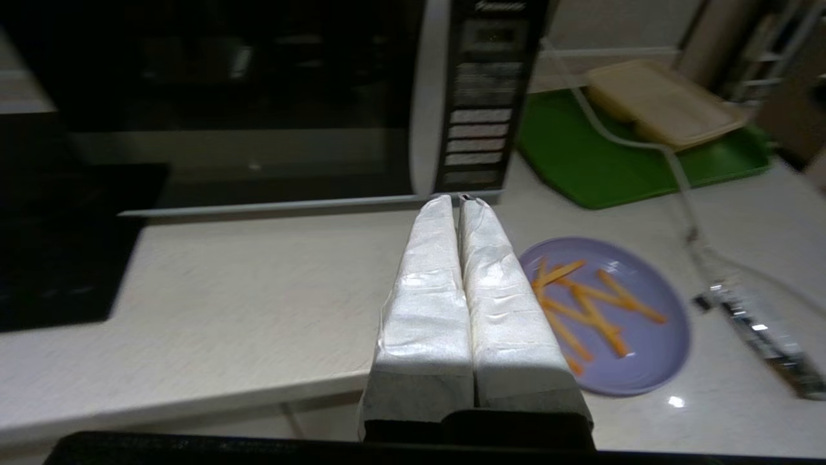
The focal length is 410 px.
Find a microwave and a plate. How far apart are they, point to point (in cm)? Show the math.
Microwave: at (302, 104), depth ≈ 42.9 cm
Plate: at (632, 375), depth ≈ 42.0 cm
Gap across the image ≈ 44.1 cm
Depth gap = 42.9 − 42.0 = 0.9 cm
Distance = √(gap across the image² + depth gap²) = √(44.1² + 0.9²) = 44.1 cm
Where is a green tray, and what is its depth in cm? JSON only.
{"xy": [606, 175], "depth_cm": 60.4}
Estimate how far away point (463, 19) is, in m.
0.36
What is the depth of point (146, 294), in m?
0.47
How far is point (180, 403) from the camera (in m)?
0.39
